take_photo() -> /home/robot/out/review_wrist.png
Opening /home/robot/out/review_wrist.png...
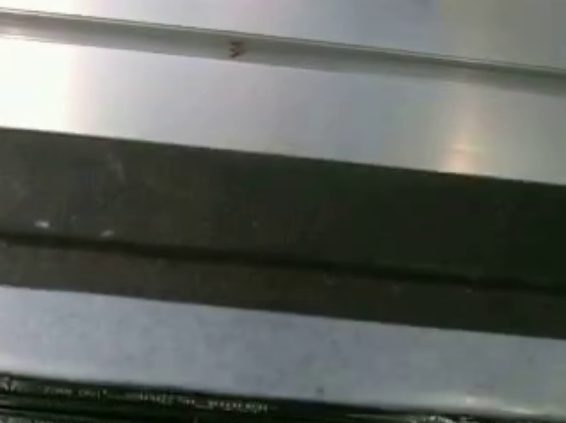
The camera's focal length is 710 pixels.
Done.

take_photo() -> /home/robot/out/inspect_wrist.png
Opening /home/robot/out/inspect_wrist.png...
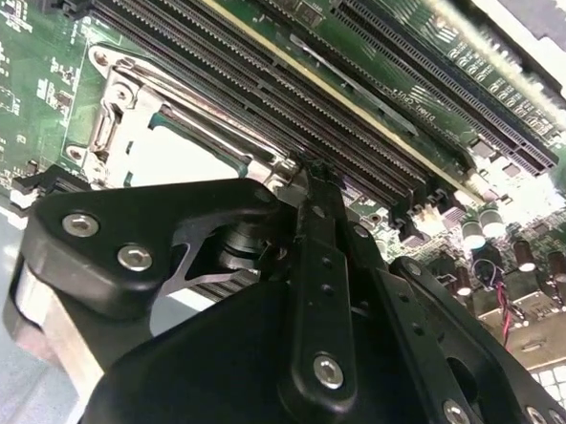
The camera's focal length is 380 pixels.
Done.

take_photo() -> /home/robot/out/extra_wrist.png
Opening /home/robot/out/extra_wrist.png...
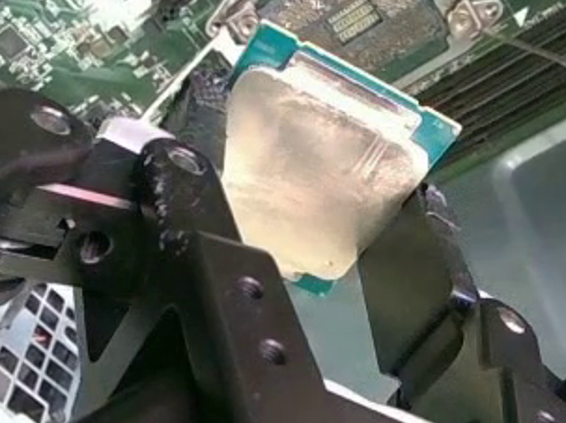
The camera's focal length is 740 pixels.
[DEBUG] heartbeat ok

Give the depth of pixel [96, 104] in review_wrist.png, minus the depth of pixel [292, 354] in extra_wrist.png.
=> 14.9 cm.
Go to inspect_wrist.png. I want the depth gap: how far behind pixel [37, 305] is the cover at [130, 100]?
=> 6.9 cm.
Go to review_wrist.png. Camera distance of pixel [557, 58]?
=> 25.3 cm.
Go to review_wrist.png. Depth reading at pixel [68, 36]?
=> 23.2 cm.
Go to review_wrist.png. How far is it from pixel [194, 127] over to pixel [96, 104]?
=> 3.3 cm.
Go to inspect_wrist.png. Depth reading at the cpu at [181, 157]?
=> 15.5 cm.
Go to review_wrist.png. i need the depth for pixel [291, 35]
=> 24.2 cm.
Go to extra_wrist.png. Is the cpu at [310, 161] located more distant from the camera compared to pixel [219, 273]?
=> Yes.
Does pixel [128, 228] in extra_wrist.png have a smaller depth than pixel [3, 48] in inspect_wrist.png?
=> Yes.
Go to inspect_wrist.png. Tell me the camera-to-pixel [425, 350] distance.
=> 7.6 cm.
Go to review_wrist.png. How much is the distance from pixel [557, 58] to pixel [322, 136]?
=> 8.5 cm.
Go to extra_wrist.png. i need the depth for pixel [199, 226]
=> 9.7 cm.
